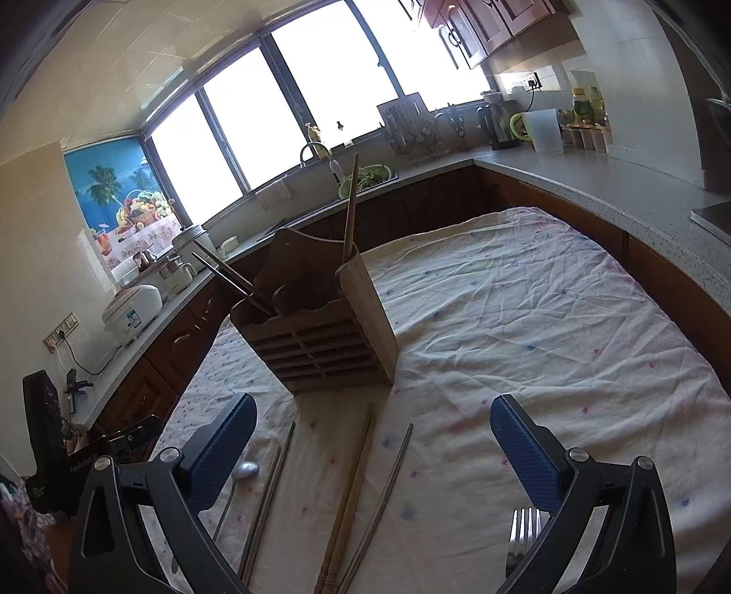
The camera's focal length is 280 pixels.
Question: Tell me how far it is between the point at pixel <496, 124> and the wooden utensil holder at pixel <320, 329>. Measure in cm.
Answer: 126.7

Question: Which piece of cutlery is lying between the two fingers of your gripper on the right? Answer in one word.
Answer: Fork

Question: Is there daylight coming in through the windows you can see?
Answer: Yes, bright daylight is coming in through the windows.

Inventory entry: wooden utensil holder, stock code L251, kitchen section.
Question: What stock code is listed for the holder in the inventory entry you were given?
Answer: Stock code L251

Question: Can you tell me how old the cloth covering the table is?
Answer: Can't tell from the photo.

